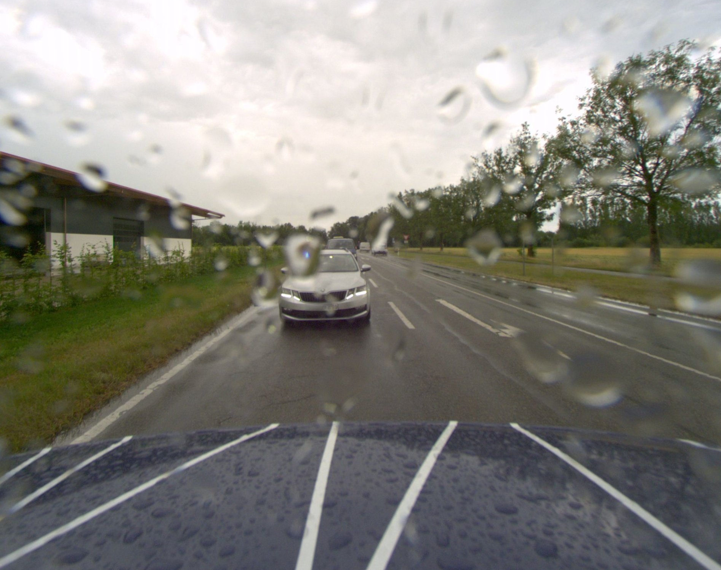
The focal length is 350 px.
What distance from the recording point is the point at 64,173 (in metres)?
21.4

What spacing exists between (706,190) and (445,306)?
59.7 ft

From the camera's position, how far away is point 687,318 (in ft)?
27.1

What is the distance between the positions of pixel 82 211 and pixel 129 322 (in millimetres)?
30280

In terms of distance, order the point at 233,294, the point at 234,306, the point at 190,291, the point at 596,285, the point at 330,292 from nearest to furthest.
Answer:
the point at 330,292 → the point at 234,306 → the point at 233,294 → the point at 190,291 → the point at 596,285

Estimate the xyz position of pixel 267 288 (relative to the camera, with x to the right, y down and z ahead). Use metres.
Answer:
(-3.43, 0.11, 12.41)

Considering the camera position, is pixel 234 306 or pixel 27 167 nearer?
pixel 234 306

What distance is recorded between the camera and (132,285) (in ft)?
38.7

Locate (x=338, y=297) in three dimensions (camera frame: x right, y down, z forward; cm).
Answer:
(-43, 22, 638)

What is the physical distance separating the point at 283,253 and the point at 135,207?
1841 cm

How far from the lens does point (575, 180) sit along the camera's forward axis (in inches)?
840

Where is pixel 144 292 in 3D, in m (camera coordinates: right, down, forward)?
(-8.29, 0.26, 12.77)

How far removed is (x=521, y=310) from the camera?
8712 millimetres

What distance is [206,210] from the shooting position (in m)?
46.6

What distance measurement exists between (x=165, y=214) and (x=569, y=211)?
46276 millimetres

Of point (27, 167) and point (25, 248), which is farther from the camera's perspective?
point (25, 248)

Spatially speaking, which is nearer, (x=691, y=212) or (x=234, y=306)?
(x=234, y=306)

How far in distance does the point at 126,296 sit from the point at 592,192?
80.9ft

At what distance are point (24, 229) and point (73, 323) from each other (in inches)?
2237

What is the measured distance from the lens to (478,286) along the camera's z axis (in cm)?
1377

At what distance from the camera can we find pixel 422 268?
2232 cm

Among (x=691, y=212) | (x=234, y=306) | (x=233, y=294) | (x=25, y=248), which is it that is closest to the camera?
(x=234, y=306)

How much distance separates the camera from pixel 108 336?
7.13m
